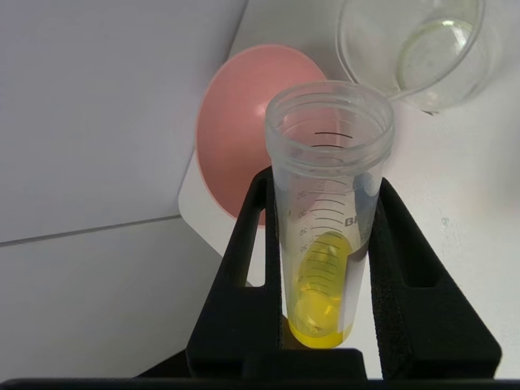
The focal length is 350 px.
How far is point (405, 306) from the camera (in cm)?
7.2
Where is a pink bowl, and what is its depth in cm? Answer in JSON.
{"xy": [270, 68], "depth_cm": 30.7}
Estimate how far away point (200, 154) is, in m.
0.332
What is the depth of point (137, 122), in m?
0.359
